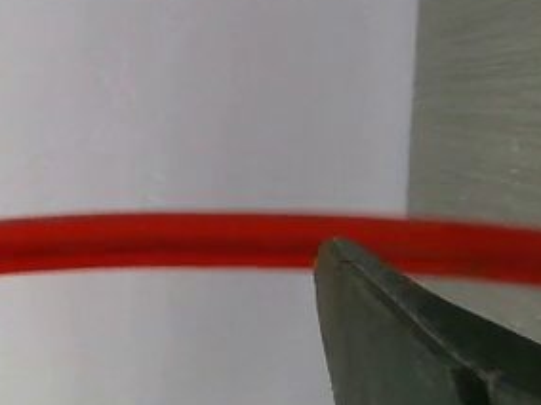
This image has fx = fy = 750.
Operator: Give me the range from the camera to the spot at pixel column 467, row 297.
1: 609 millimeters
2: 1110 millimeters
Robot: 1
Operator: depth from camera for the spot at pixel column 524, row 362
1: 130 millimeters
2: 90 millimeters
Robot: 2
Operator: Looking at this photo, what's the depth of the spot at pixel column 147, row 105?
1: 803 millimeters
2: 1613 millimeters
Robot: 1
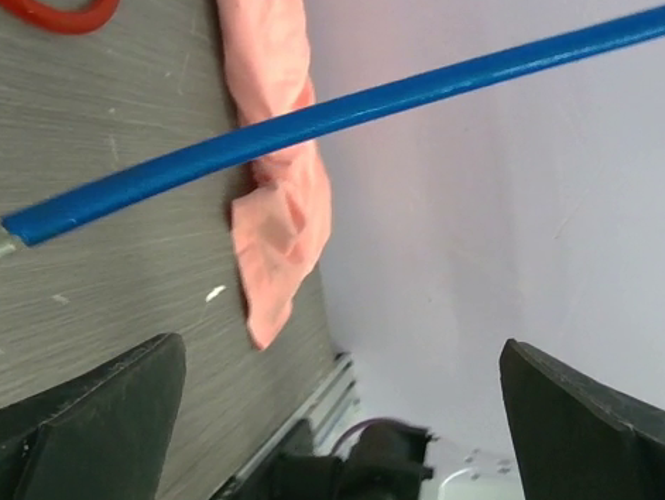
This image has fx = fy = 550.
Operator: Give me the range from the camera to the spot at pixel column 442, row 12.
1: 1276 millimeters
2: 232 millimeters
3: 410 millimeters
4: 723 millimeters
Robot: 4
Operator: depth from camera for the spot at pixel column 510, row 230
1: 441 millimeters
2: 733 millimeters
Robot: 2
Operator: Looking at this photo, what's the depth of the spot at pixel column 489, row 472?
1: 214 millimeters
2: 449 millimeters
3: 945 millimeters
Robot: 2
